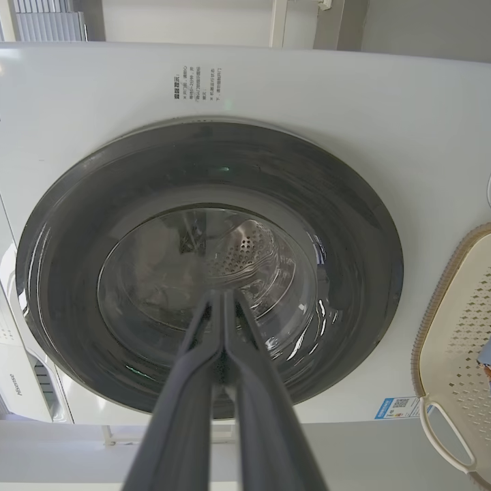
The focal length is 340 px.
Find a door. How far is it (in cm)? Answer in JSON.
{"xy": [64, 272], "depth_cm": 38.5}
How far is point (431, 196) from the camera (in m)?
0.377
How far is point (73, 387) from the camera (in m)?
0.532
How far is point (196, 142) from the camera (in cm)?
30.1
